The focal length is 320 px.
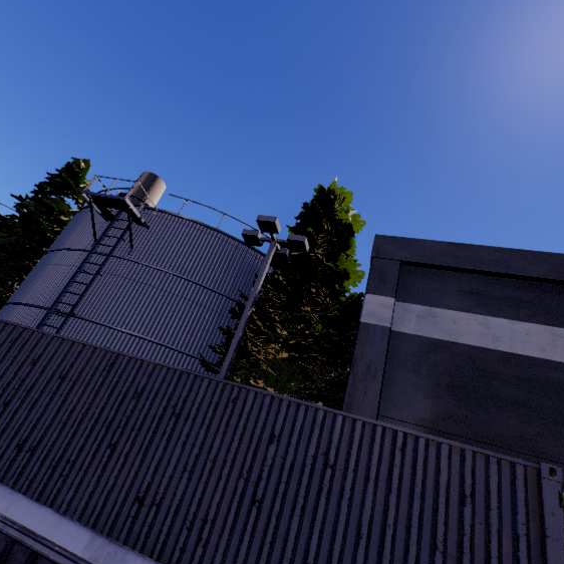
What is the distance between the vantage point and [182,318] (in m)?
14.4

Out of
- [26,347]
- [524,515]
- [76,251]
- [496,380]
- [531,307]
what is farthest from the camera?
[76,251]

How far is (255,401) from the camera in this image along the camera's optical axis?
198 inches

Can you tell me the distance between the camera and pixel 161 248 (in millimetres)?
15467

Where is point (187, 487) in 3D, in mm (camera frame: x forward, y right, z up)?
(4645, -1338, -2914)

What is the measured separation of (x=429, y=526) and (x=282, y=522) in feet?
5.90

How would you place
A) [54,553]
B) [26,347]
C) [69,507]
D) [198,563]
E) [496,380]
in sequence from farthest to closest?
[496,380] > [26,347] > [69,507] > [54,553] > [198,563]

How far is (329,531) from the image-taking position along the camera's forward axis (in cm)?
400

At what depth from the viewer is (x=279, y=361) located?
11728 mm

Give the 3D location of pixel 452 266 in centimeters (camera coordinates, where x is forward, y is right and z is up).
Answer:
(1020, 554, 50)

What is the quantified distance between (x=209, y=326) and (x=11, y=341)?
823 centimetres

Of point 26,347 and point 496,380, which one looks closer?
point 26,347

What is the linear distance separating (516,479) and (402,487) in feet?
4.40

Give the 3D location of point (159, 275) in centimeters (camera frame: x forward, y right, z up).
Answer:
(1485, -557, 29)

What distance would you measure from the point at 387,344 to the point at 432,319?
5.44 ft

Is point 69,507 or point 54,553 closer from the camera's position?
point 54,553

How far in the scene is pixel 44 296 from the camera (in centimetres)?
1483

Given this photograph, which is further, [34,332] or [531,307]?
[531,307]

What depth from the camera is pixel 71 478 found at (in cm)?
511

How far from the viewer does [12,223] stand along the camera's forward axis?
20.7 m

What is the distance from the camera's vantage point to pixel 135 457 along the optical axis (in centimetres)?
502

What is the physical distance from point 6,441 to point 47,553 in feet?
7.15

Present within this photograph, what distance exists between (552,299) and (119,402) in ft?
37.7
